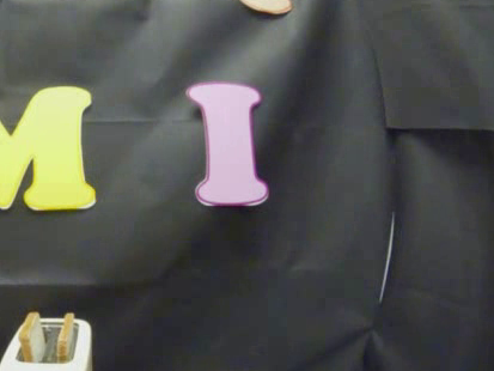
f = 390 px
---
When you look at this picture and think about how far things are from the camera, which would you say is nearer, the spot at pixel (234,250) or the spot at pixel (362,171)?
The spot at pixel (234,250)
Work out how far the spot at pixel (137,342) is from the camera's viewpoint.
77.5 cm
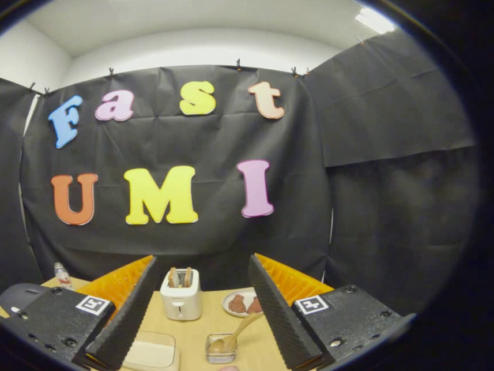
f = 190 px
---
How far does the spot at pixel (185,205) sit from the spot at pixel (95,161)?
53.5 cm
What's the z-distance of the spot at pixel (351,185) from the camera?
89.6 cm
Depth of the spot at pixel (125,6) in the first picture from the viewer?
81.3 cm
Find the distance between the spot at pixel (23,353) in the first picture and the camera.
41.9 cm
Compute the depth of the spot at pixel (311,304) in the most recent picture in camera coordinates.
6.7 cm
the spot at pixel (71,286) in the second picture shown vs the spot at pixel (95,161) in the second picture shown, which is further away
The spot at pixel (95,161) in the second picture shown
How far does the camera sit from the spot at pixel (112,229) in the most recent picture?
69.9 cm
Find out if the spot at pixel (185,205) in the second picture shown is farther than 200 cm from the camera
No
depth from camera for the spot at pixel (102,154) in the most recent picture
70.7 cm
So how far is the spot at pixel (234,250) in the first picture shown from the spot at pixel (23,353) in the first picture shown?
54.2 cm
